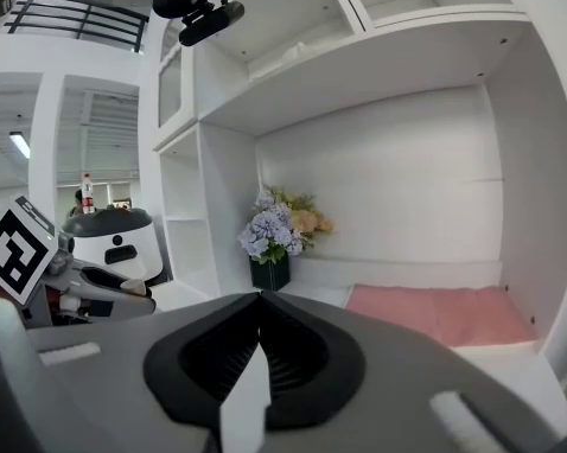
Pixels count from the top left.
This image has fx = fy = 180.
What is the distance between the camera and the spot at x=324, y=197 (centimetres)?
50.8 cm

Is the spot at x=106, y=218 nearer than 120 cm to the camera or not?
yes

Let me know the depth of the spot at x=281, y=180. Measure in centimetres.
56.4 cm

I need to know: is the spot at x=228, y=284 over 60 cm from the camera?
no

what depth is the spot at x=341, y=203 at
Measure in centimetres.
48.9 cm

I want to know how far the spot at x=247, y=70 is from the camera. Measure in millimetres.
512 mm

